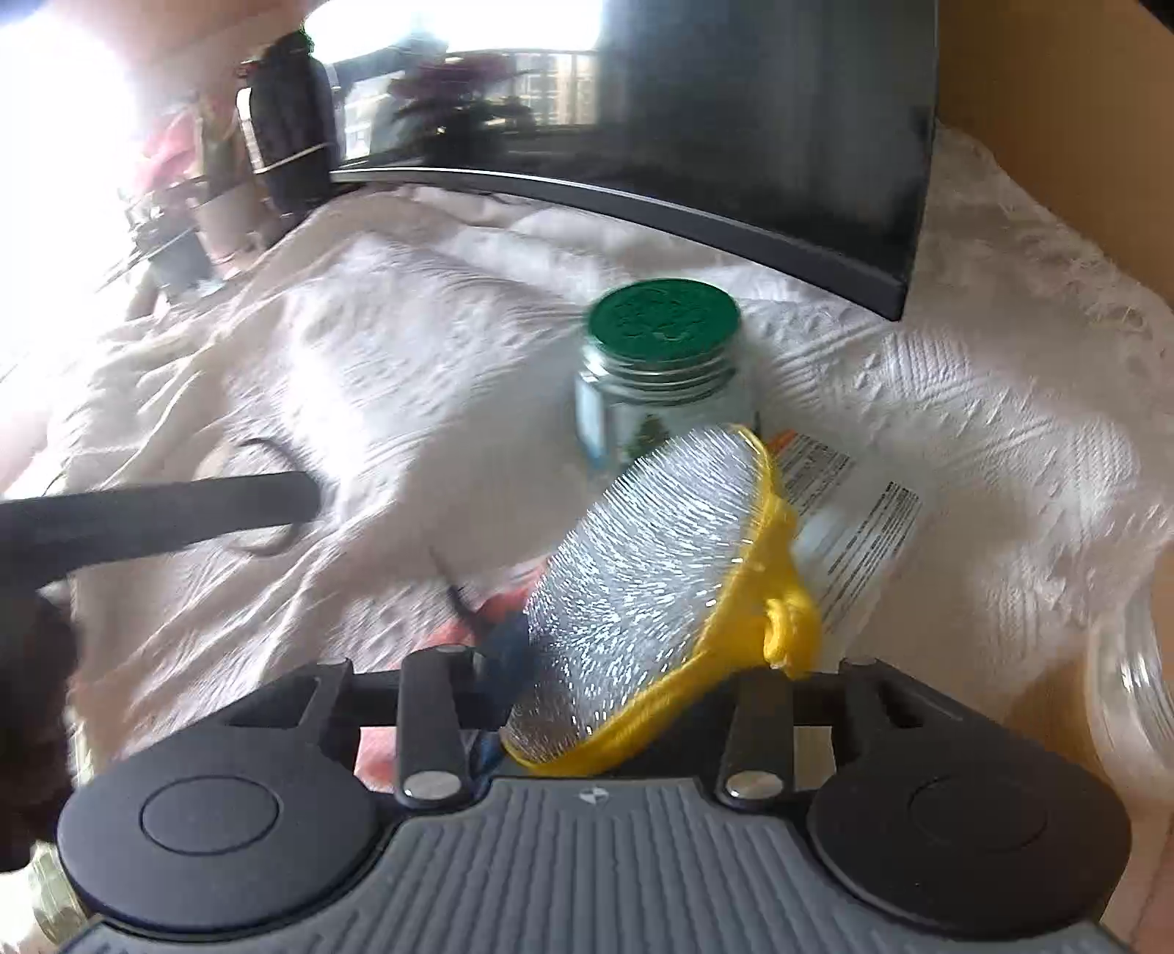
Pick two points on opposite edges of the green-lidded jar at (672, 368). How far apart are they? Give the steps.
Real size ≈ 6.9 cm
Edges: (576, 384), (739, 358)
Size in pixels = √((739 − 576)² + (384 − 358)²) = 165 px
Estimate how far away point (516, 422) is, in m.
0.26
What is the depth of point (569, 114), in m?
0.27
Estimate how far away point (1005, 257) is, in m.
0.19
